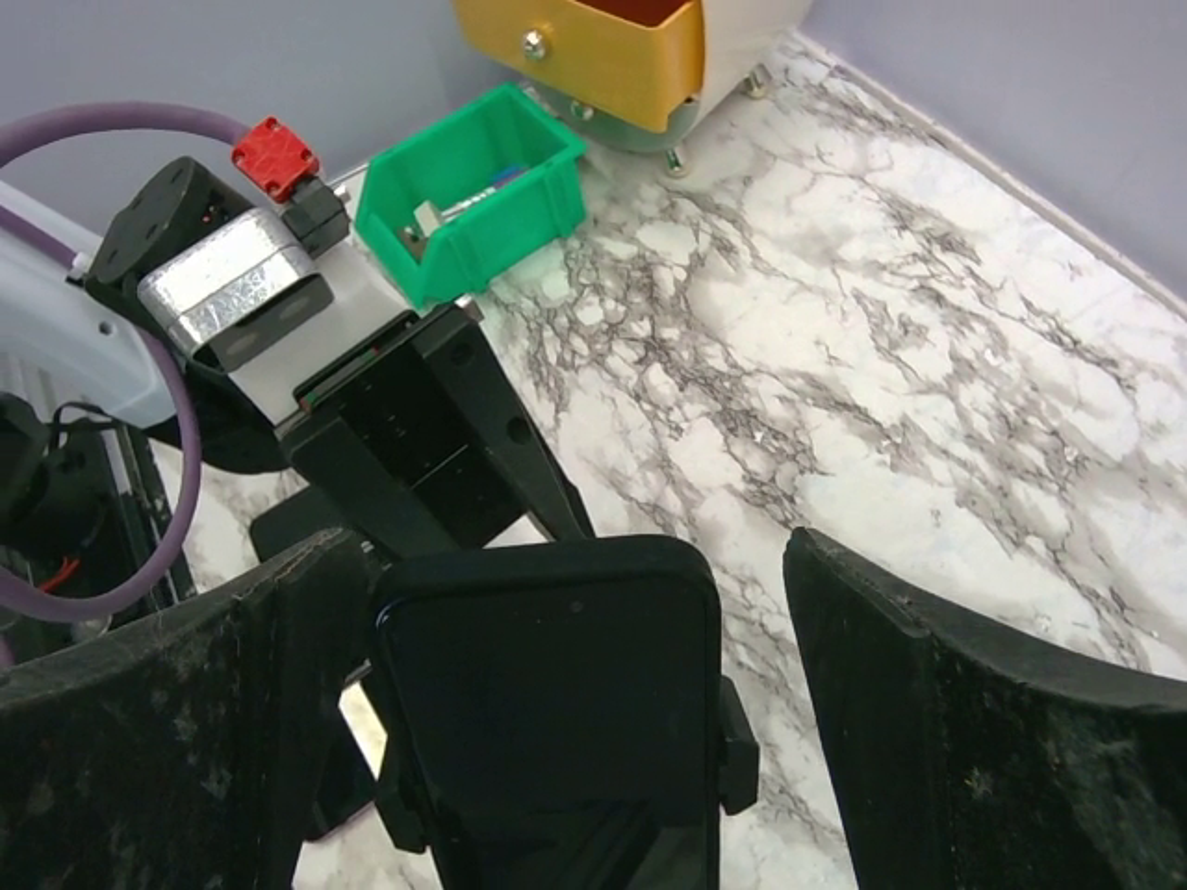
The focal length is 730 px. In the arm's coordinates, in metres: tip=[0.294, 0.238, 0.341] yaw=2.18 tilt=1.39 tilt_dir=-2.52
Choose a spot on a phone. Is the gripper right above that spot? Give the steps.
Phone: at (549, 668)
Going straight down, the gripper lands at: (570, 545)
Error right in the image: about -0.007 m
Error up in the image: about -0.020 m
Image right, in the arm's axes = (cos(yaw), sin(yaw)) = (cos(2.18), sin(2.18)) = (-0.572, 0.820)
Image up, in the arm's axes = (-sin(yaw), cos(yaw)) = (-0.820, -0.572)
Move = error right * image right + error up * image up = -0.007 * (-0.572, 0.820) + (-0.020) * (-0.820, -0.572) = (0.020, 0.006) m
Goal = tip + move = (0.294, 0.238) + (0.020, 0.006) = (0.314, 0.244) m
Distance to move = sqrt(0.020^2 + 0.006^2) = 0.021 m
Lined up (within 0.02 m)? 0.021 >= 0.02, so no
